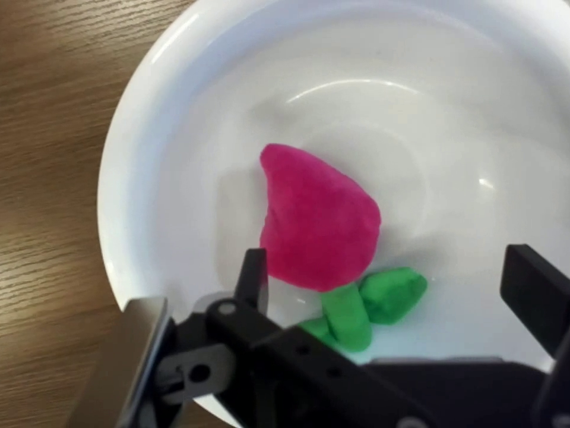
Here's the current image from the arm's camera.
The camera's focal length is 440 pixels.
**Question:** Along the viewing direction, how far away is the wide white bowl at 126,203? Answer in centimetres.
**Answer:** 17.3 cm

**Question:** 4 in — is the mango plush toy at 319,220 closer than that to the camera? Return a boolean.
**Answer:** false

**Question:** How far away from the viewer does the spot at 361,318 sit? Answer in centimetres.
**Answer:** 22.4 cm

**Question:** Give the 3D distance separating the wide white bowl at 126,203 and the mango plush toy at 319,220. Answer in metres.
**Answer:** 0.078 m

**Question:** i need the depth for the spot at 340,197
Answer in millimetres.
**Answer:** 189 mm

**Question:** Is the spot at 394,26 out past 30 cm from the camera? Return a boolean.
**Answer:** false

